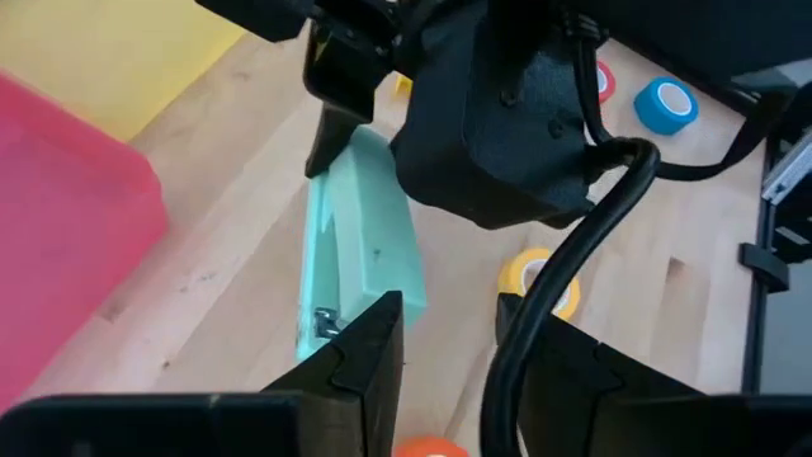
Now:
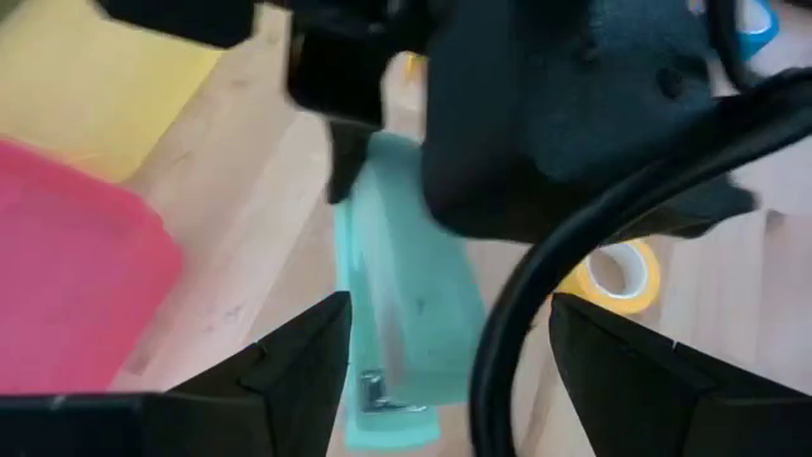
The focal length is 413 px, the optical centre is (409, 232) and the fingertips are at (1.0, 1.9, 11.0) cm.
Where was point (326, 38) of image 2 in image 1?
[342, 48]
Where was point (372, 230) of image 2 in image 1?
[343, 196]
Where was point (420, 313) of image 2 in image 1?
[376, 260]
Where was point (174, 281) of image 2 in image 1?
[158, 240]
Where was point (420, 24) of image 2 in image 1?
[414, 58]
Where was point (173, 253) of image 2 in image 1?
[161, 215]
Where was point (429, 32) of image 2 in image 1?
[418, 65]
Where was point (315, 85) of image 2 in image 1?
[324, 81]
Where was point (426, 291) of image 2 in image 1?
[383, 246]
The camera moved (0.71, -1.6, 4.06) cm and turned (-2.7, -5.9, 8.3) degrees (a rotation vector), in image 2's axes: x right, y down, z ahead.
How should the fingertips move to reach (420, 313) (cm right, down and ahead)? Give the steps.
In image 1: (376, 260)
Lens distortion: small
With the camera's turn undone = (376, 260) rotated by (2.7, 5.9, -8.3) degrees = (421, 242)
Parallax in y = 242 - 313 = -71 px
Pixels from centre = 242 - 232 = 10 px
Depth = (focal length * move down - pixels from centre * move ahead) / parallax = (413 * (-1.6) - 10 * 4.06) / (-71) = (-660.8 - 40.6) / (-71) = -701.4 / (-71) = 9.9 cm
Right of the camera = (x - centre x) * depth / focal length = (420 - 409) * 9.9 / 413 = 0.3 cm
Down from the camera = (y - centre y) * depth / focal length = (313 - 232) * 9.9 / 413 = 1.9 cm
Offset = (right, down, depth) - fingertips = (0.3, 1.9, 9.9) - (1.0, 1.9, 11.0) = (-0.7, 0.0, -1.1) cm
Is that point where the fingertips would close? yes
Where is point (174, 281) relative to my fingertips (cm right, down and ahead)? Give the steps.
In image 1: (158, 240)
Lens distortion: small
With the camera's turn undone = (158, 240) rotated by (2.7, 5.9, -8.3) degrees = (215, 252)
Parallax in x = 215 - 174 = 41 px
Pixels from centre = 215 - 409 = -194 px
Depth = (focal length * move right - pixels from centre * move ahead) / parallax = (413 * 0.71 - (-194) * 4.06) / 41 = (293.23 - (-787.64)) / 41 = 1080.87 / 41 = 26.4 cm
Right of the camera = (x - centre x) * depth / focal length = (174 - 409) * 26.4 / 413 = -15.0 cm
Down from the camera = (y - centre y) * depth / focal length = (281 - 232) * 26.4 / 413 = 3.1 cm
Offset = (right, down, depth) - fingertips = (-15.0, 3.1, 26.4) - (1.0, 1.9, 11.0) = (-16.0, 1.2, 15.4) cm
Is that point where the fingertips would close? no
